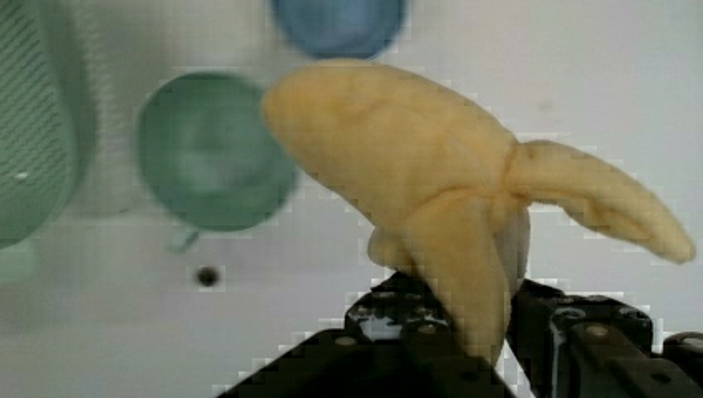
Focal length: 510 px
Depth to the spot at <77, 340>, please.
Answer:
47.0 centimetres
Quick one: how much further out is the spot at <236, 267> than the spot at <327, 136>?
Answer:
30.5 centimetres
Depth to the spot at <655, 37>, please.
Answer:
47.2 centimetres
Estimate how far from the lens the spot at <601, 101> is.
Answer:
47.0 centimetres
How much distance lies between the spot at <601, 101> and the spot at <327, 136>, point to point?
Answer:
39.5 centimetres
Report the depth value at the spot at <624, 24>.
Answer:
47.4 centimetres
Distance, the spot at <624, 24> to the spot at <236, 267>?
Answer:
42.0 centimetres
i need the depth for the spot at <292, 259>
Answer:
46.4 centimetres
